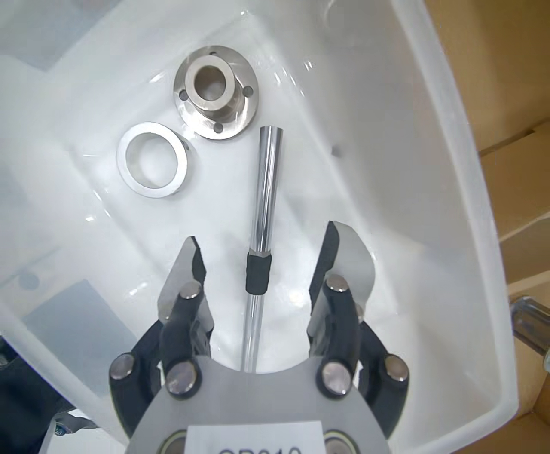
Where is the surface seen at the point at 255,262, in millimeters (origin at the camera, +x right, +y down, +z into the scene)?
(-12, 31, 161)

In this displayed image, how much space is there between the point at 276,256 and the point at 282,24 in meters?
0.170

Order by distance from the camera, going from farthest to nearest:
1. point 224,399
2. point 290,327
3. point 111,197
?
point 290,327 → point 111,197 → point 224,399

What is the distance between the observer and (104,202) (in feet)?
0.518

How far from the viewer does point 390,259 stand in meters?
0.176

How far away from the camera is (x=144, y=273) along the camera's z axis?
0.174m

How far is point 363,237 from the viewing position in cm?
17.3

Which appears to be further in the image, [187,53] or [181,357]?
[187,53]

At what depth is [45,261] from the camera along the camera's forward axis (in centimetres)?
16.5

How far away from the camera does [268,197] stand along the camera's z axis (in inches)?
6.03

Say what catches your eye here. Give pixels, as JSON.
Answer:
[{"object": "clear bin", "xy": [430, 129]}, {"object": "black band", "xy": [258, 274]}]

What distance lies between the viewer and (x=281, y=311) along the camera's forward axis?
0.190m

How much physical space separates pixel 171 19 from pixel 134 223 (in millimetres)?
150

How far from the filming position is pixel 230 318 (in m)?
0.190

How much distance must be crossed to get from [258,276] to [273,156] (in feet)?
0.302

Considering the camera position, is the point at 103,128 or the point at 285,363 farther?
the point at 285,363

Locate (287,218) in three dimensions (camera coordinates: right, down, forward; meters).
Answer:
(0.014, -0.003, 0.167)

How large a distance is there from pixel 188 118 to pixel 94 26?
96 mm
